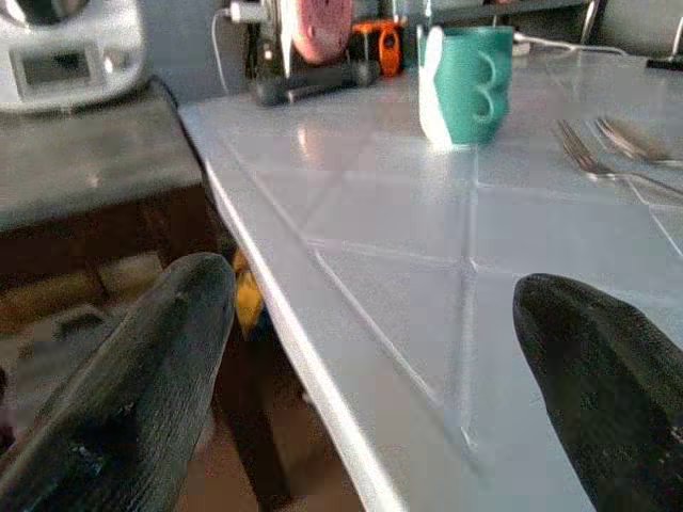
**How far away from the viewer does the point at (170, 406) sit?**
Looks like 68 millimetres.

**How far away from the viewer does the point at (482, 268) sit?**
Looks like 227 millimetres.

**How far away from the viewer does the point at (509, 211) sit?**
Looks like 279 millimetres.

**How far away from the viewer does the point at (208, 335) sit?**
Looks like 85 millimetres.

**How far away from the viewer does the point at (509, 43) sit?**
Looks like 334 millimetres.

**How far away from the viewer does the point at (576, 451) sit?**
Looks like 78 millimetres.

